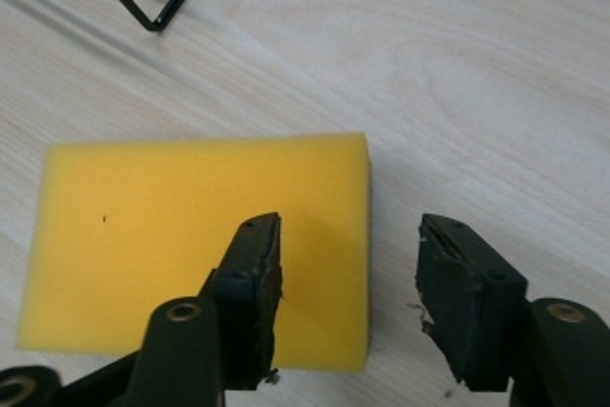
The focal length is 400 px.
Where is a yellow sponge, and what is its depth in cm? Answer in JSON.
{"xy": [144, 205], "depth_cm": 12.6}
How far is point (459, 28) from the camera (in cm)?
15.4
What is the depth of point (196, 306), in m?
0.070
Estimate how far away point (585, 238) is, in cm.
13.4
